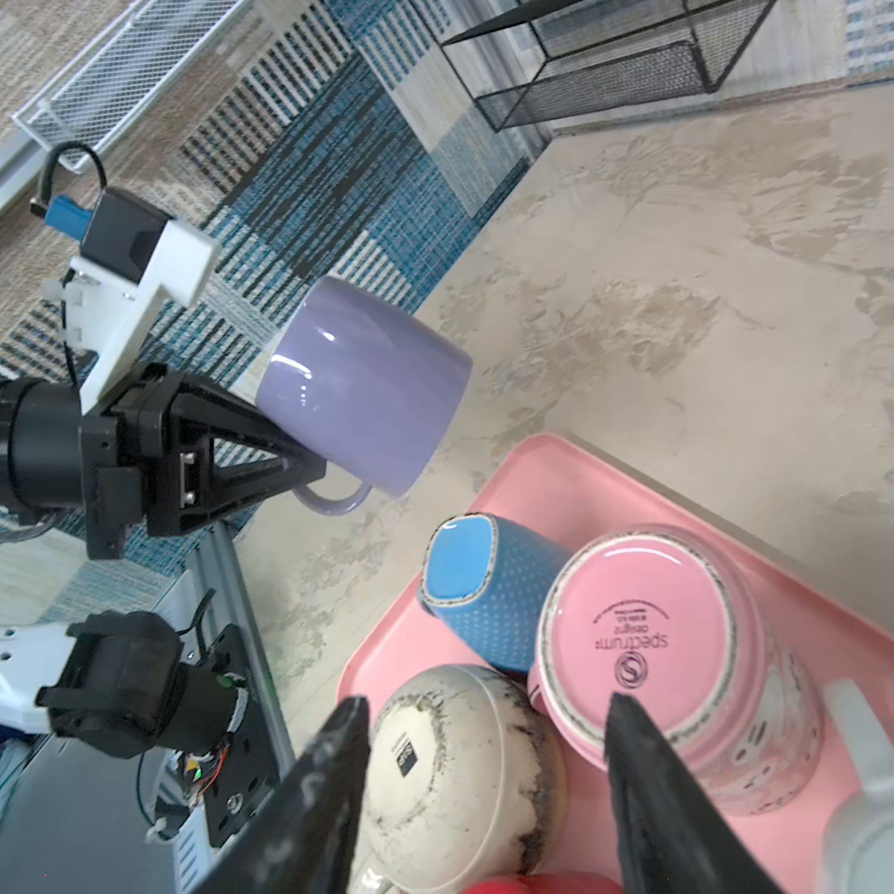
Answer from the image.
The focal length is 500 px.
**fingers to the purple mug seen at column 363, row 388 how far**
17.7 cm

